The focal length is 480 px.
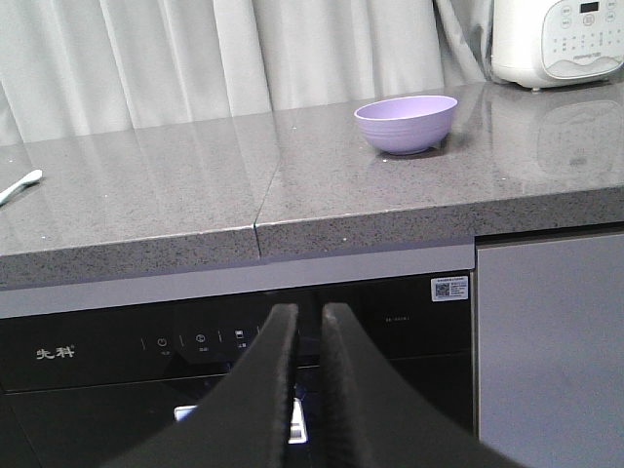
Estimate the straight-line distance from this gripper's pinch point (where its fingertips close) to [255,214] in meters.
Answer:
0.410

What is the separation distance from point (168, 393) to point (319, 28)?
2.531 ft

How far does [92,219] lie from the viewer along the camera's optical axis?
1.929 feet

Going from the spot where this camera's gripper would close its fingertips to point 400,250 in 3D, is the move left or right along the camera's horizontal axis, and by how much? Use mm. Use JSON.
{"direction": "right", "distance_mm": 96}

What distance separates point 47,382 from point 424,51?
90.0 cm

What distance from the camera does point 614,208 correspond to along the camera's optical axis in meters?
0.470

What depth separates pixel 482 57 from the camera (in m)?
1.040

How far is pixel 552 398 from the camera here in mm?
587

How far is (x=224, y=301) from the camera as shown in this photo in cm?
55.7

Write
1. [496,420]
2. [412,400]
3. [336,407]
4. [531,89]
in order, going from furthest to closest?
[531,89] > [496,420] > [336,407] > [412,400]

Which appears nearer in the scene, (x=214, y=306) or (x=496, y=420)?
(x=214, y=306)

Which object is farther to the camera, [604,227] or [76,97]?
[76,97]

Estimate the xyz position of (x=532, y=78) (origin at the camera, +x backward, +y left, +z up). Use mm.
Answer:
(-857, -391, 247)

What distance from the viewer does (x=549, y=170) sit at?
0.521 m

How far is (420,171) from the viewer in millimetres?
578

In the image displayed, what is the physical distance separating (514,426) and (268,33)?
0.858 m

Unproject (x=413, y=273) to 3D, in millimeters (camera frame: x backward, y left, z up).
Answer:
(-534, -114, -60)

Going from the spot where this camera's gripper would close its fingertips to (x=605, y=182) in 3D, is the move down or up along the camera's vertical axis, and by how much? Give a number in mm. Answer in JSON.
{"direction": "up", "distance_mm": 65}

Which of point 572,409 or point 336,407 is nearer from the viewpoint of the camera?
point 336,407

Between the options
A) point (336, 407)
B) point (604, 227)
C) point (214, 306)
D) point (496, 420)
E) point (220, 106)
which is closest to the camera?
point (336, 407)

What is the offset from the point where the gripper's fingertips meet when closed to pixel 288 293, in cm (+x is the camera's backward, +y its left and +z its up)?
(-43.0, 2.6, -5.6)

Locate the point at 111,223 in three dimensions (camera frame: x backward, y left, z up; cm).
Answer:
(-56.4, 23.1, -0.6)

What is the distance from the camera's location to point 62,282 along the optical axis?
547mm

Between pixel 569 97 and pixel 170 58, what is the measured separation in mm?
798

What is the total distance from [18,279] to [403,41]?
83.8 cm

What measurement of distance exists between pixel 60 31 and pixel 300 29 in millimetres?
511

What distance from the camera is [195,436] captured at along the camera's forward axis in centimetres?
6.5
